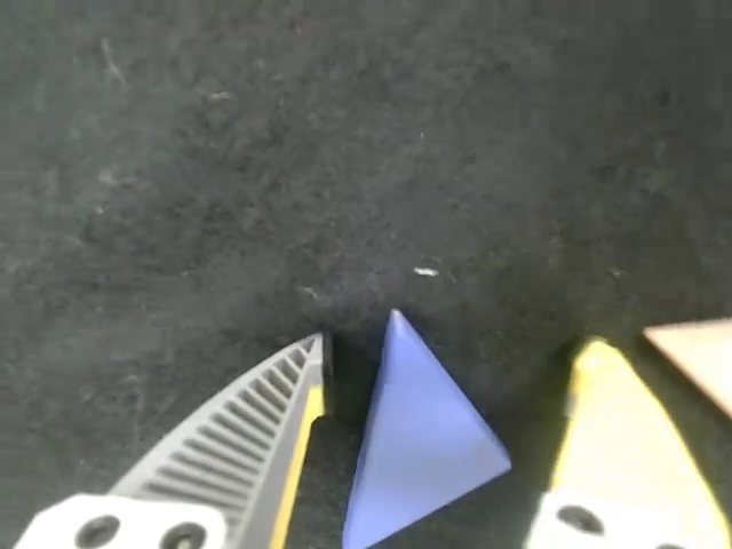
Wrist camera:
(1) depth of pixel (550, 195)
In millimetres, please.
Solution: 98 mm
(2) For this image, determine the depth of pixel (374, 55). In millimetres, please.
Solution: 87 mm
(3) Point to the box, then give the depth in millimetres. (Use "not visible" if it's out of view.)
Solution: not visible
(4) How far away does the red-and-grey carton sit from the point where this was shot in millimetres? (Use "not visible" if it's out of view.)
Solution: not visible
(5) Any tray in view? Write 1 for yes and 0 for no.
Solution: 0
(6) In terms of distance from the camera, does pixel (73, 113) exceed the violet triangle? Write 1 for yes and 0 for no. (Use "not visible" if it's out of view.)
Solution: 0
